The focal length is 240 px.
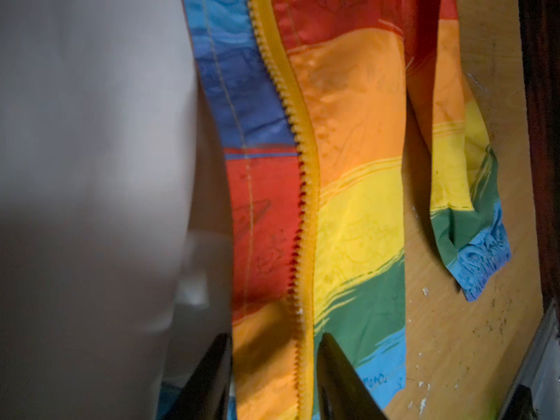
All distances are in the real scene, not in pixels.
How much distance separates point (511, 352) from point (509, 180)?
0.711 feet

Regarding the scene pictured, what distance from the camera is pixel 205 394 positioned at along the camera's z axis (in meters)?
0.06

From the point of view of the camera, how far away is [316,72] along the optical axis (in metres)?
0.09

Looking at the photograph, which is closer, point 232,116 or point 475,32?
point 232,116

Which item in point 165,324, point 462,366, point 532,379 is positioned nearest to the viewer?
point 165,324

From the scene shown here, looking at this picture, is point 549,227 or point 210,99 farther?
point 549,227

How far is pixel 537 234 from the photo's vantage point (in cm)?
44.1

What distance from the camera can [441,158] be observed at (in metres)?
0.17

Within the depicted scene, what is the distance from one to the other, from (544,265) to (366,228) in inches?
21.76

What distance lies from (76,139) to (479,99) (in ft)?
1.19

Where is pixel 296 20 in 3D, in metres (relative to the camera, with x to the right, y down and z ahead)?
(0.006, -0.068, 0.092)

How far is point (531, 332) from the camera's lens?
14.81 inches

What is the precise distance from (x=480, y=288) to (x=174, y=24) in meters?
0.31

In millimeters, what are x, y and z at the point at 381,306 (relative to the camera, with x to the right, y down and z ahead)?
(60, 54, 141)

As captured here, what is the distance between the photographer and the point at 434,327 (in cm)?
21.1

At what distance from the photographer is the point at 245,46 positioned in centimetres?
8.6

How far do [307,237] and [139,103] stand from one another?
0.235ft

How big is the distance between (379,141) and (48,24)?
12.6 cm

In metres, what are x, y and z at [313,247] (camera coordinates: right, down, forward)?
(0.013, 0.014, 0.093)

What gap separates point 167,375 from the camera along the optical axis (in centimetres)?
9.0

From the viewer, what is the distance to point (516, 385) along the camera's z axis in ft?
1.06

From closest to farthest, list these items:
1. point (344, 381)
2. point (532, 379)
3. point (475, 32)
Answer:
point (344, 381) → point (475, 32) → point (532, 379)

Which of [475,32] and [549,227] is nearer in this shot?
[475,32]
